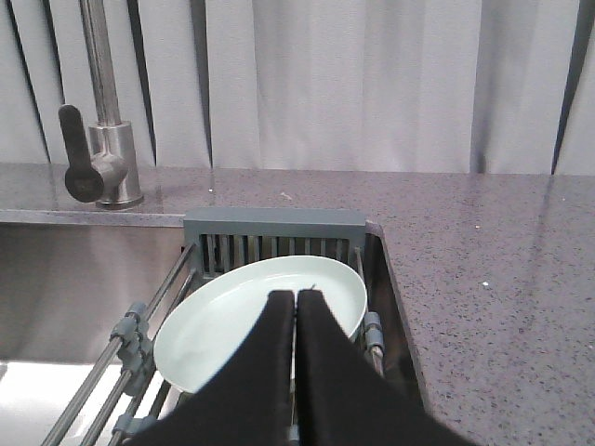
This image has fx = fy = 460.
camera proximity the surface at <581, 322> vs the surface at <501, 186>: the surface at <581, 322>
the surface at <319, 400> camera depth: 6.9 cm
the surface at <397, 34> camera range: 58.7 cm
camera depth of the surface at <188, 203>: 53.3 cm
